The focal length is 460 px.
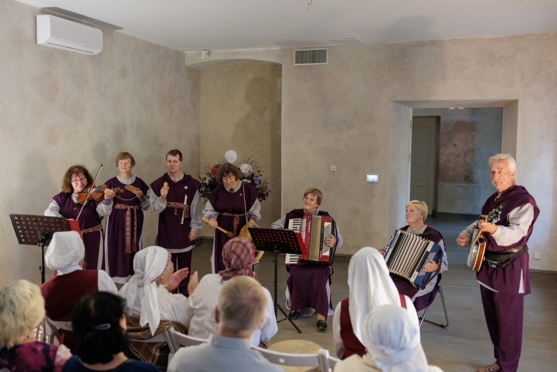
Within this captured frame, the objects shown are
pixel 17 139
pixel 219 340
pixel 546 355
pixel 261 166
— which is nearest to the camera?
pixel 219 340

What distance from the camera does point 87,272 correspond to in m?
2.74

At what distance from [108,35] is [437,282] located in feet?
16.0

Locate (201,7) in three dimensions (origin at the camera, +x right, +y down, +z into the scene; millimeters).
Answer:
(-824, -1910, 4945)

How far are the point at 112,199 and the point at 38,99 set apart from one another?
138 cm

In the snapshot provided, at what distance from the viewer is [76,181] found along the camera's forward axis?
14.8 ft

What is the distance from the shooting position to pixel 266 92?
781 cm

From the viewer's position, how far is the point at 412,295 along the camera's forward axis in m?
3.94

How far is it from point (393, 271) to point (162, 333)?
2152 mm

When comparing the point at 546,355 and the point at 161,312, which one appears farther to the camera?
the point at 546,355

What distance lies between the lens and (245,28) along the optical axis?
19.3 ft

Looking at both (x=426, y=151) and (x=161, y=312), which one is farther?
(x=426, y=151)

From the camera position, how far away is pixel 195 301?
266cm

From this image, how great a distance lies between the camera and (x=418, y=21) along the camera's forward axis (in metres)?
5.39

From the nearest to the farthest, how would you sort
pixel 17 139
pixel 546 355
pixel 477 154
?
pixel 546 355
pixel 17 139
pixel 477 154

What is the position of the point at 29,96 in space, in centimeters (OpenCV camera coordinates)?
(-262, -94, 485)

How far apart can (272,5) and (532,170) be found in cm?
392

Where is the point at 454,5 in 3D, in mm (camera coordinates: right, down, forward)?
(1794, -1846, 4707)

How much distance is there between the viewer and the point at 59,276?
272 centimetres

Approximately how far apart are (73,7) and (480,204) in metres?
9.47

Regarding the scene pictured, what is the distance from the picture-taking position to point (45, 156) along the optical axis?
199 inches

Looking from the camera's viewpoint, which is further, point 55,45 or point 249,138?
point 249,138

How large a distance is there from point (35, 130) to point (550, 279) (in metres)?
6.50
